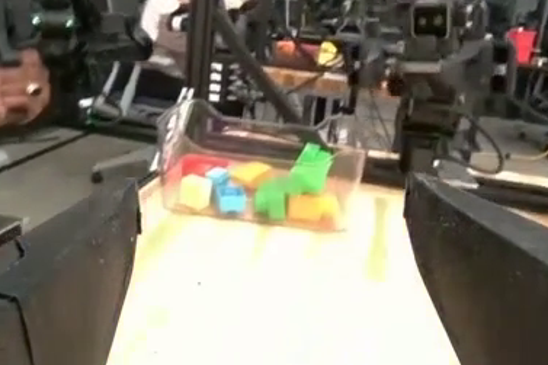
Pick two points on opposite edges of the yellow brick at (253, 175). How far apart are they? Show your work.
Actual span ≈ 4.6 cm
Opposite edges: (230, 175), (269, 175)
Span in pixels = 269 - 230 = 39 px
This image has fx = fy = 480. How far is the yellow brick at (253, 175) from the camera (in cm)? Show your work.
Depth = focal length * actual span / span in pixels = 480 * 4.6 / 39 = 56.6 cm
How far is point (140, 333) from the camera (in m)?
0.364
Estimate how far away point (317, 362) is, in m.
0.351
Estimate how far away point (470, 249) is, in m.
0.081
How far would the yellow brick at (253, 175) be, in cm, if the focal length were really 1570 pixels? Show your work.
Depth = focal length * actual span / span in pixels = 1570 * 4.6 / 39 = 185.2 cm
